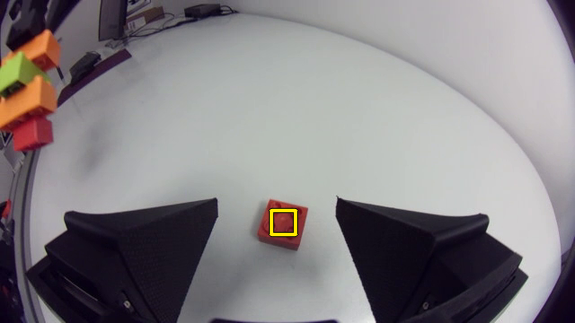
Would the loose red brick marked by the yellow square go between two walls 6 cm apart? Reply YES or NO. YES.
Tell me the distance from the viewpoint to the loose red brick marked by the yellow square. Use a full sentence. The loose red brick marked by the yellow square has a depth from the camera of 14 cm.
